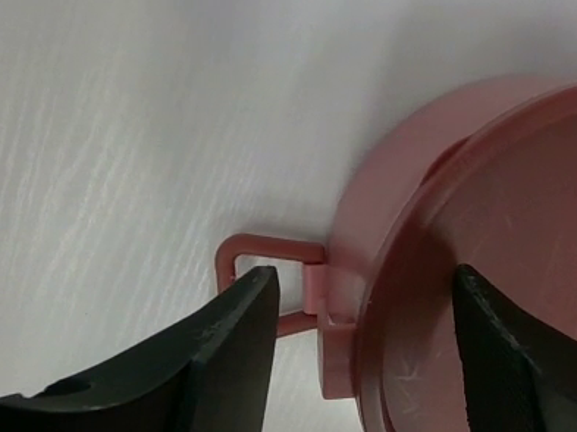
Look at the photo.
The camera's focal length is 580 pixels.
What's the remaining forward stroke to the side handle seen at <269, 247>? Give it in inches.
1.4
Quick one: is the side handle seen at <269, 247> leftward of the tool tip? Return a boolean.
true
